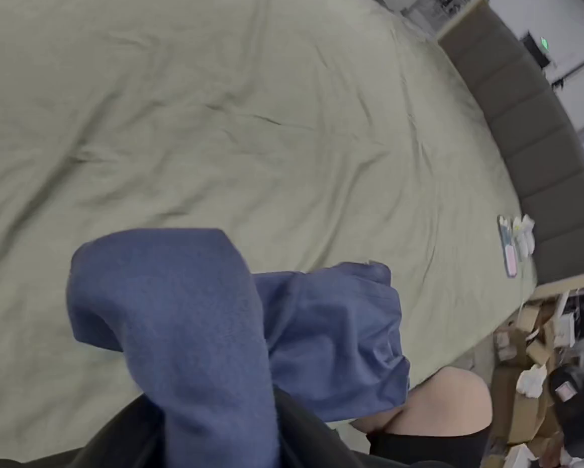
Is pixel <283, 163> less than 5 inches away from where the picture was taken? nope
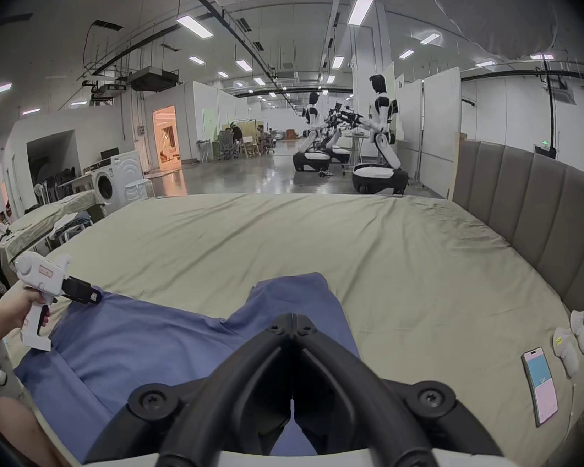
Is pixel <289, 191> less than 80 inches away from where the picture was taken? nope
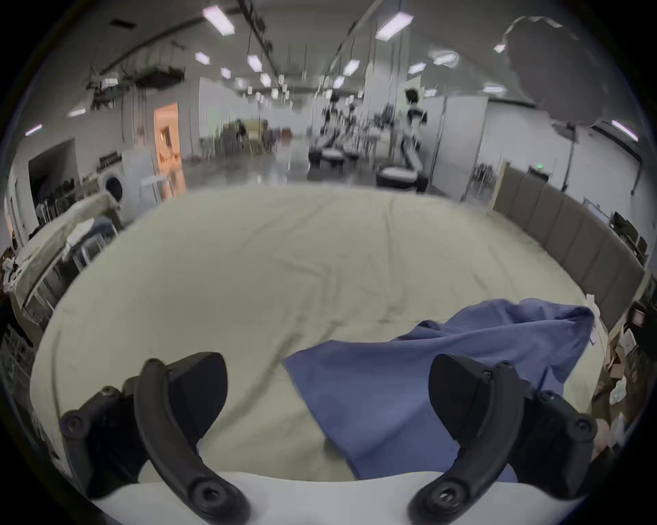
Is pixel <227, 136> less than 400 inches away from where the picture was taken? yep
